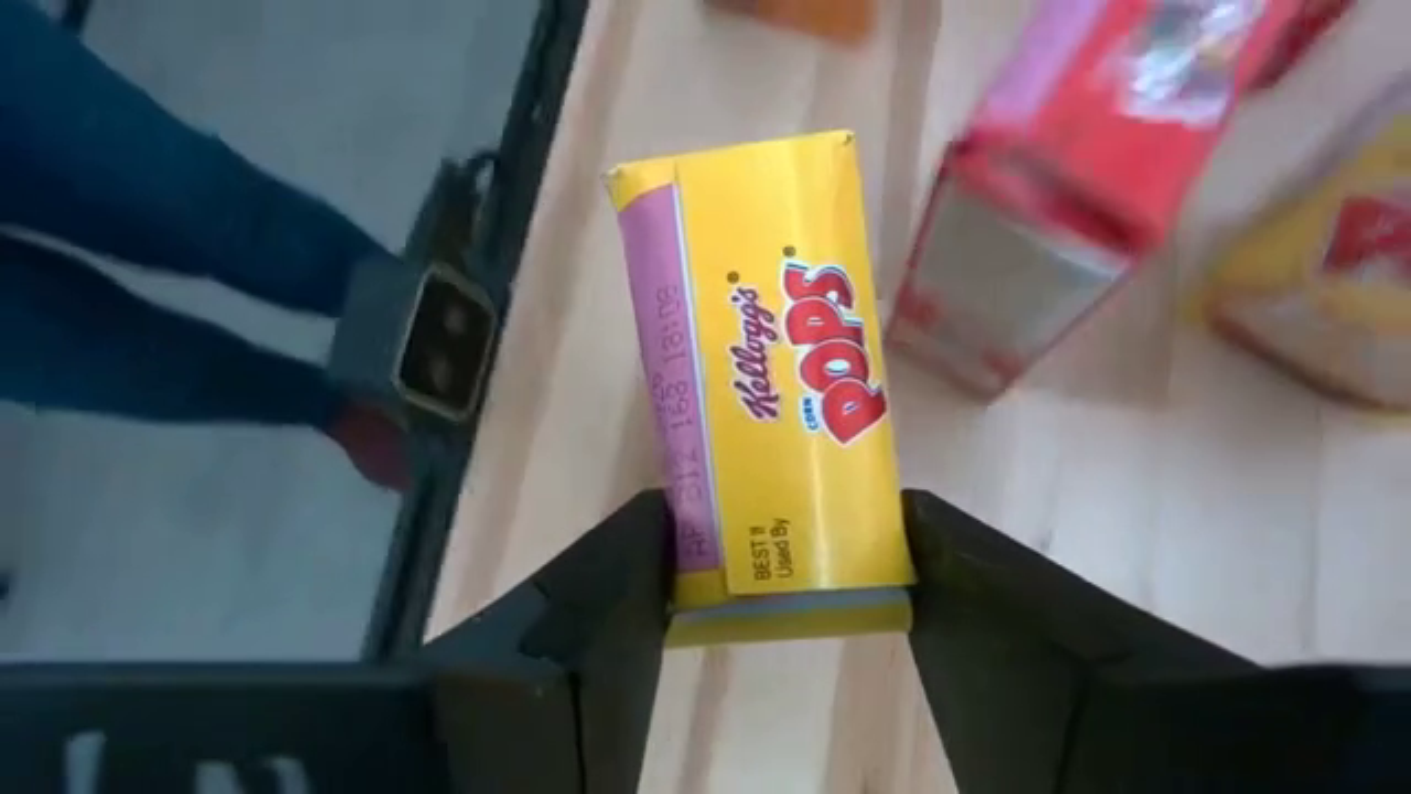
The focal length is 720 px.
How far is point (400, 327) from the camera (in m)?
0.212
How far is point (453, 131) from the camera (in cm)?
124.5
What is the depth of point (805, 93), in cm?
27.0
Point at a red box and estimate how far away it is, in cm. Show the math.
Position in the image: (1081, 153)
Endpoints: (999, 77), (1176, 216)
Apparent size = sqrt((1176 - 999)^2 + (216 - 77)^2) = 225 px
Real size: about 3.9 cm
Depth = focal length * real size / apparent size = 720 * 3.9 / 225 = 12.5 cm
